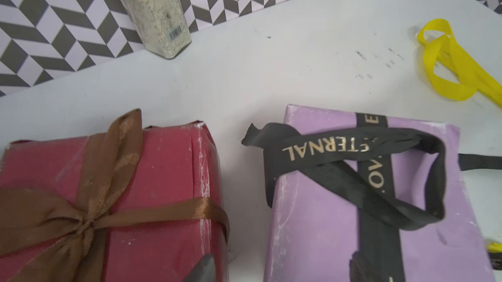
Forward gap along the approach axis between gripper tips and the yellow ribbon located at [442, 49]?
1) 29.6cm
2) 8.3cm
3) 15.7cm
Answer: 1) 29.6cm
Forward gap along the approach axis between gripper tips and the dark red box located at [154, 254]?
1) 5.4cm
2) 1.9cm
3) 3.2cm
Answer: 2) 1.9cm
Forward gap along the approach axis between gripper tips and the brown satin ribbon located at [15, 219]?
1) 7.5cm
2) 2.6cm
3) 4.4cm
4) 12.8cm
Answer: 2) 2.6cm
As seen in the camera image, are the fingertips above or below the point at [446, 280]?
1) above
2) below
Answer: 1) above
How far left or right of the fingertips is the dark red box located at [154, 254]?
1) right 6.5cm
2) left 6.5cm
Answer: 2) left 6.5cm
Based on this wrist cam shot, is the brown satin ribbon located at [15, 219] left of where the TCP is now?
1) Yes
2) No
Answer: 1) Yes
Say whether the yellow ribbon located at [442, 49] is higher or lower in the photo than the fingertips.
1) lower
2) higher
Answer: 2) higher
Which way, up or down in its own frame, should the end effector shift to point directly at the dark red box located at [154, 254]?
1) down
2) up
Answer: 1) down
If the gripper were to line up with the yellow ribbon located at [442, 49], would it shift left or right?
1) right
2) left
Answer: 1) right
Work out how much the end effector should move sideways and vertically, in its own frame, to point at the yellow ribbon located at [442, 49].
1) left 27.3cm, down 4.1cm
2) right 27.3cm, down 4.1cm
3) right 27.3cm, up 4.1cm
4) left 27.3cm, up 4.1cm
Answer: 3) right 27.3cm, up 4.1cm
